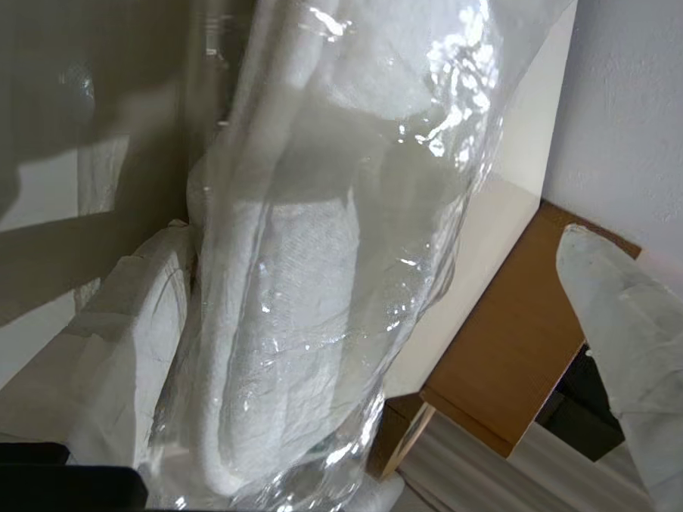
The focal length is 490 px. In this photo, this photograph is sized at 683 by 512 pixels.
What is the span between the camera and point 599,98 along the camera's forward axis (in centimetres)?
44.1

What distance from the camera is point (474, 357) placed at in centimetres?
71.6

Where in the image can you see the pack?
[304,289]

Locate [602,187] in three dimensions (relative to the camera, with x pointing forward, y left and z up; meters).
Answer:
(0.595, -0.315, 0.082)

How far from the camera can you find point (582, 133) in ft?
1.684

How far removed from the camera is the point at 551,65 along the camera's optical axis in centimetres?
36.1

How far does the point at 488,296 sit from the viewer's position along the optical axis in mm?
732

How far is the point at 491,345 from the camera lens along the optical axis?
713 millimetres

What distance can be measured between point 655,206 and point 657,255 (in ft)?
0.498

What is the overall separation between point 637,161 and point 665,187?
4.4 centimetres

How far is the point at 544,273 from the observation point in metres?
0.714

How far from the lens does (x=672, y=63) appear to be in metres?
0.356

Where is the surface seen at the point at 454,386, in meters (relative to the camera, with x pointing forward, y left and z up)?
(0.715, -0.166, -0.191)
